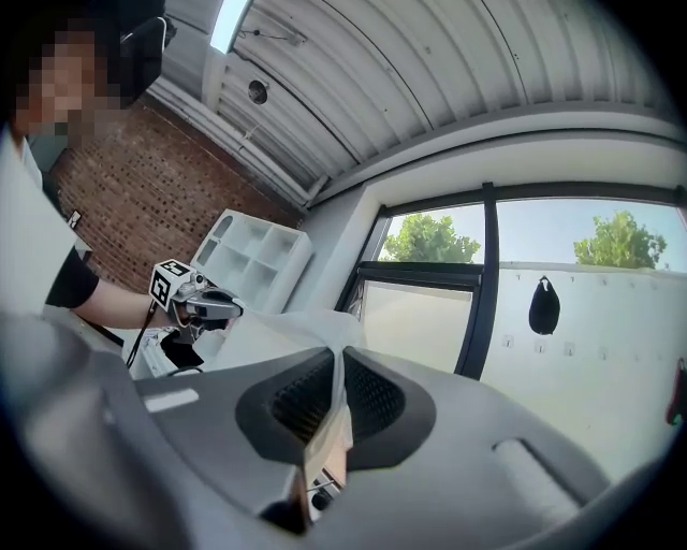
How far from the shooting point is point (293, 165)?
1.858 m

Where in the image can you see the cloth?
(327, 424)

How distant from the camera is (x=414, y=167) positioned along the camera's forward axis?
3.337 feet

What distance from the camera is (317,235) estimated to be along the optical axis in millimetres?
1546

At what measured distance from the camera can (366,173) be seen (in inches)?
53.20

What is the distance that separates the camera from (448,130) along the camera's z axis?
766 millimetres

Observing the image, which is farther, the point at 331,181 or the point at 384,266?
the point at 331,181

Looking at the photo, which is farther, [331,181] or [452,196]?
[331,181]

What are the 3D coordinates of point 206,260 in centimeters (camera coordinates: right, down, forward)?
(-121.1, -7.1, 119.1)

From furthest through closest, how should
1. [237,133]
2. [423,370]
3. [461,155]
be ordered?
1. [237,133]
2. [461,155]
3. [423,370]

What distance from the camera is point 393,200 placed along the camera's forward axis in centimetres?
138.6

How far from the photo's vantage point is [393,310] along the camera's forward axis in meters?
1.073

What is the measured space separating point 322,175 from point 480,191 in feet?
5.461

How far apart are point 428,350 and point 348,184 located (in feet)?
5.233

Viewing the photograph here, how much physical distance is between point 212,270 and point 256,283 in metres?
0.466

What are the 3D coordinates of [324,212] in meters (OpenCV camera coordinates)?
(-0.213, -0.641, 1.786)

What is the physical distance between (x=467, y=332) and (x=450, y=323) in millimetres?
174

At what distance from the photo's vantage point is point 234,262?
4.271ft
